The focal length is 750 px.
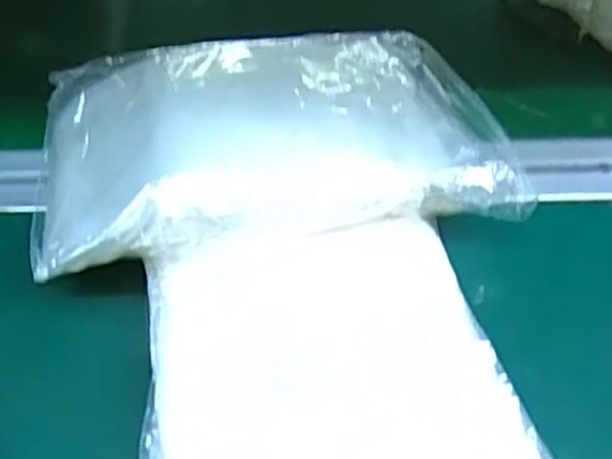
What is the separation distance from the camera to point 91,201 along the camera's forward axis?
0.29 m

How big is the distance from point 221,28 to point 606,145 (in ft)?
1.72

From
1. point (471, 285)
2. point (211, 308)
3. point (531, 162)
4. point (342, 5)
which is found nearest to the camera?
point (211, 308)

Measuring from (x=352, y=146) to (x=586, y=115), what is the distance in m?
0.15

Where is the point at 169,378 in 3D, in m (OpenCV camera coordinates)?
(-0.048, 0.053, 0.264)

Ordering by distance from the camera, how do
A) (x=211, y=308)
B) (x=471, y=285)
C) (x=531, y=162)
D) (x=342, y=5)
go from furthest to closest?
(x=342, y=5)
(x=531, y=162)
(x=471, y=285)
(x=211, y=308)

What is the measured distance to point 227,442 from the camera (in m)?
0.25

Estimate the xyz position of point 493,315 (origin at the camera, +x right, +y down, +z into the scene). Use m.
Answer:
(0.076, 0.035, 0.303)

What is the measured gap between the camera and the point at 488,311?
0.999ft

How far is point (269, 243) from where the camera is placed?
0.967ft

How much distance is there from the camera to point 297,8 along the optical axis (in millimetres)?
825

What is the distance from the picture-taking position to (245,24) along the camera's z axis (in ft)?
2.69

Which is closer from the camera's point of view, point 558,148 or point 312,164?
point 312,164

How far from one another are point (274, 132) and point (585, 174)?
166 millimetres

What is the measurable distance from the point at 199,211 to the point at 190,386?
6.6 centimetres

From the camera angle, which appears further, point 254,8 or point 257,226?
point 254,8

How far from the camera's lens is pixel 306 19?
831mm

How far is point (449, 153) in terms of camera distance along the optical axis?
311 mm

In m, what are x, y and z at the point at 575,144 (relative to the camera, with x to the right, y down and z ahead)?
(0.137, -0.043, 0.384)

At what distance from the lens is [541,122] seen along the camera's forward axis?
1.276ft

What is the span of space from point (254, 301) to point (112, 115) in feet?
0.35

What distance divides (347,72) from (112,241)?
12.9 cm

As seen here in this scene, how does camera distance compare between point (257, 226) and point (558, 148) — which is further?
point (558, 148)
